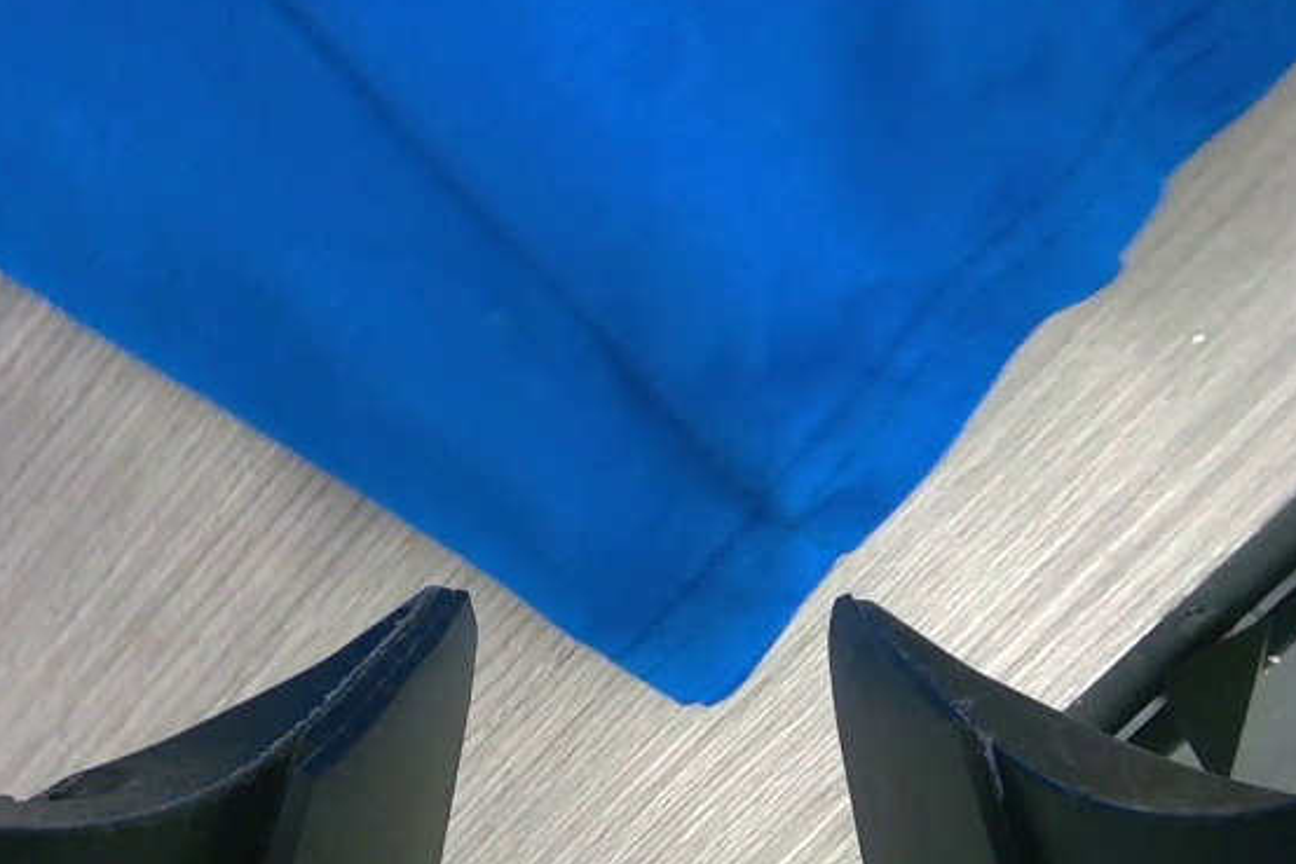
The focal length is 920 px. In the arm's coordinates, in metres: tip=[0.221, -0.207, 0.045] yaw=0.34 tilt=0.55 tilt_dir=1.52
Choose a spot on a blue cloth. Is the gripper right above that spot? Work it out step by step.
Blue cloth: at (629, 249)
Where the gripper would land: (618, 548)
Offset right in the picture ≈ 0.003 m
Offset up in the picture ≈ 0.054 m
Picture right, in the arm's axes = (cos(yaw), sin(yaw)) = (cos(0.34), sin(0.34)) = (0.943, 0.333)
Picture up, in the arm's axes = (-sin(yaw), cos(yaw)) = (-0.333, 0.943)
Move = offset right * picture right + offset up * picture up = 0.003 * (0.943, 0.333) + 0.054 * (-0.333, 0.943) = (-0.015, 0.052) m
Goal = tip + move = (0.221, -0.207) + (-0.015, 0.052) = (0.206, -0.155) m
Length of the move = sqrt((-0.015)^2 + 0.052^2) = 0.054 m
Lined up (within 0.02 m)? 0.054 >= 0.02, so no
